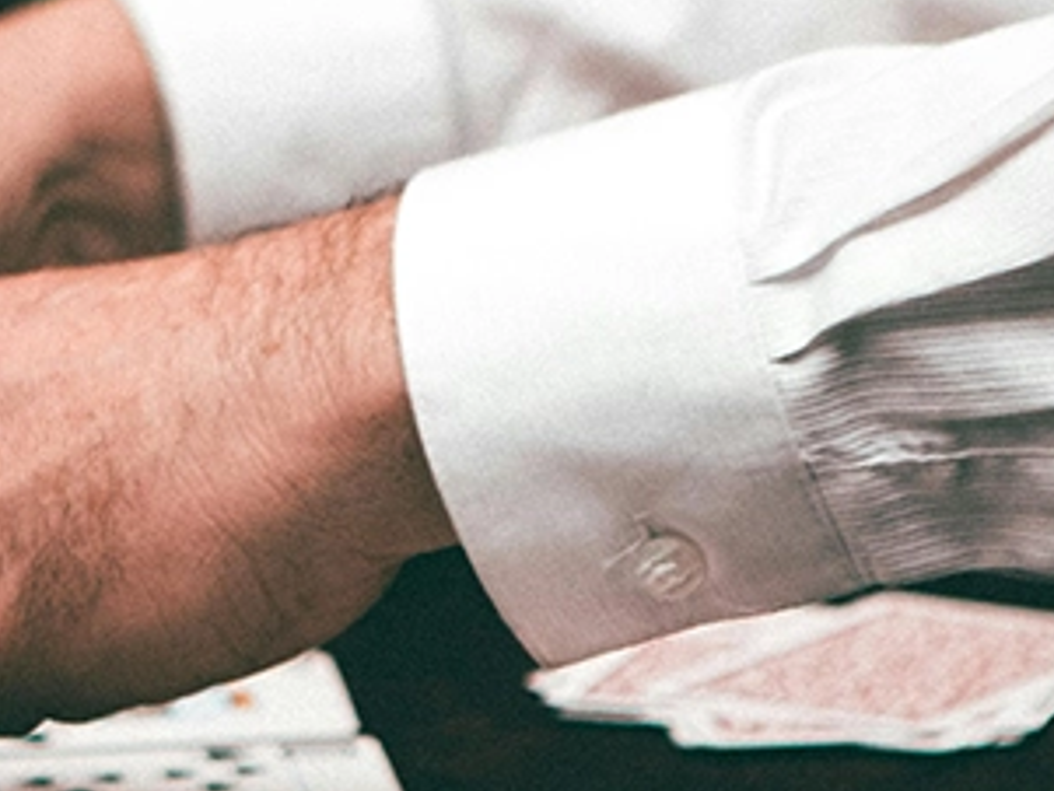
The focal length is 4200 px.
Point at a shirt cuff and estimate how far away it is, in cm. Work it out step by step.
Location: (607, 386)
Endpoints: (537, 141), (670, 624)
Span in pixels = √((670 - 537)² + (624 - 141)²) = 501 px
Real span ≈ 8.0 cm
Depth = focal length · real span / span in pixels = 4200 · 8.0 / 501 = 67.1 cm
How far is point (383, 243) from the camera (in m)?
0.68
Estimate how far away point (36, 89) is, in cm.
89.0
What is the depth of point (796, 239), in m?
0.66
